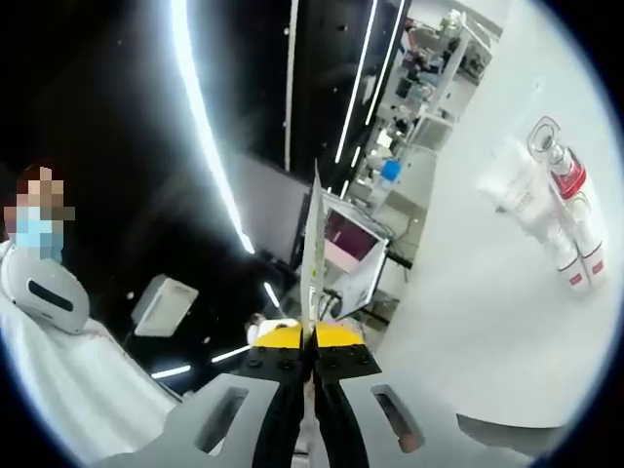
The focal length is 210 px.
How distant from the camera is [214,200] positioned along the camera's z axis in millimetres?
2536

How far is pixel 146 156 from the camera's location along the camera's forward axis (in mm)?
1434

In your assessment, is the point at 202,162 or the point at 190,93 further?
the point at 202,162

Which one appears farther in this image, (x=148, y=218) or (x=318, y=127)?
(x=318, y=127)

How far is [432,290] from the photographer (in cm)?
45.3

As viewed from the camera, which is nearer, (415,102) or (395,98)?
(415,102)

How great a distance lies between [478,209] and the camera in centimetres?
38.6

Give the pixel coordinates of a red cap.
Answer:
(569,180)

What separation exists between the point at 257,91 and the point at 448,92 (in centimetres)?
229.6

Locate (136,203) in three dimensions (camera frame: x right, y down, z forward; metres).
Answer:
(-1.759, -0.325, 1.547)

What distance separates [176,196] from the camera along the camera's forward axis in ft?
6.562

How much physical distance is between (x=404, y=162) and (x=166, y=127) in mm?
2899

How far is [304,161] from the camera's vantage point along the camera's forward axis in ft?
13.668

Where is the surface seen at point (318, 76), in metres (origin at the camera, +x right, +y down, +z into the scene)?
(0.168, -2.812, 2.882)

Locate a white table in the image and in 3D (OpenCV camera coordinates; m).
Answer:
(469, 331), at (0.267, 0.159, 0.239)

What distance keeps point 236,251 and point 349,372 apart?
3660 mm

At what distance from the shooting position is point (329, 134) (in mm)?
4181

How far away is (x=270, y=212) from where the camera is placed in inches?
32.49

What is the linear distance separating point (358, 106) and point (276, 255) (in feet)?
14.329
